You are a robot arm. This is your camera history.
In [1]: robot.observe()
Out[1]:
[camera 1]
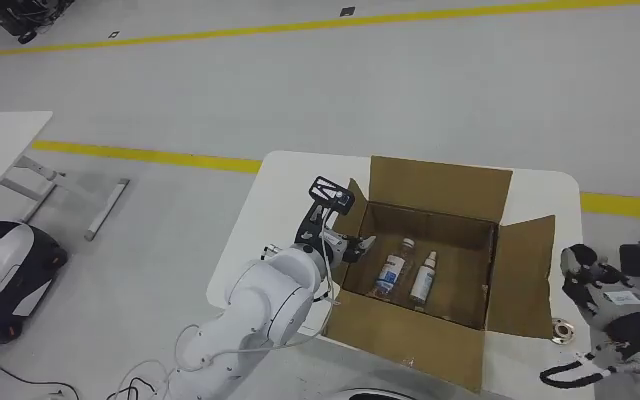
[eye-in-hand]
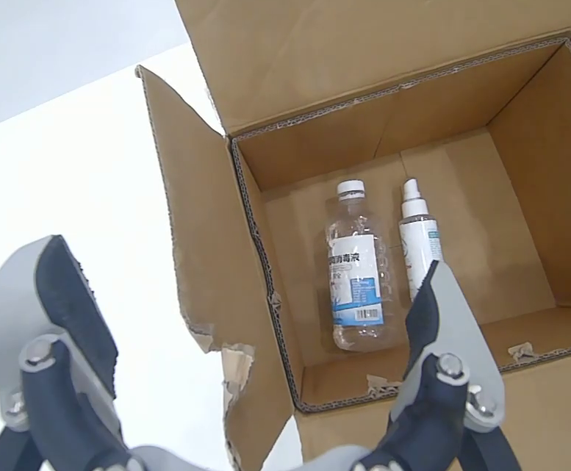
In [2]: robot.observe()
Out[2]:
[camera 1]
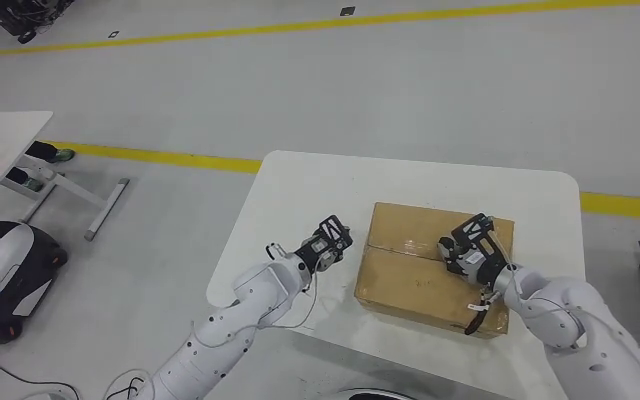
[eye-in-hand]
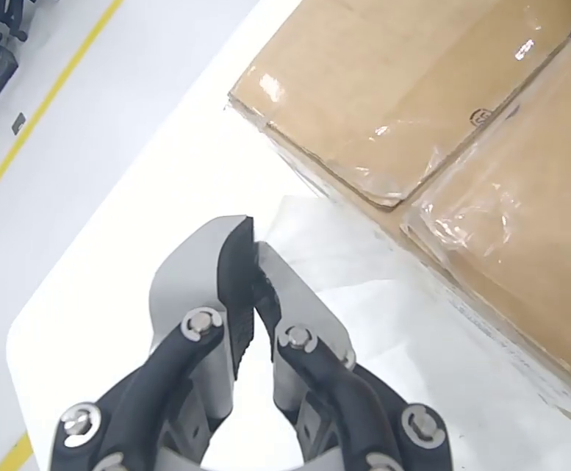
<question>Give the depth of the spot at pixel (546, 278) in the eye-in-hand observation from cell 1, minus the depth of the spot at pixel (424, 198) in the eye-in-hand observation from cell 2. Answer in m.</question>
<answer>0.267 metres</answer>
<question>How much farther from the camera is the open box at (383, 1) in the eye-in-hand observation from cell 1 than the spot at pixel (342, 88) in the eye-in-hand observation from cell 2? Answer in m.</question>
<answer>0.084 metres</answer>
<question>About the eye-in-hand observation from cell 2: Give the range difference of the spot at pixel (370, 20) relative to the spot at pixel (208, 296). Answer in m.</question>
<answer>0.078 metres</answer>
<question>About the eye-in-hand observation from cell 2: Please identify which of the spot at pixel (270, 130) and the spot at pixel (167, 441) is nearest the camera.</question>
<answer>the spot at pixel (167, 441)</answer>
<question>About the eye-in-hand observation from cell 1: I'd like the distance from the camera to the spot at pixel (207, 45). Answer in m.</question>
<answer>0.258 metres</answer>
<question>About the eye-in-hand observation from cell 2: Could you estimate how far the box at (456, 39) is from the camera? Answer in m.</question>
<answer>0.160 metres</answer>
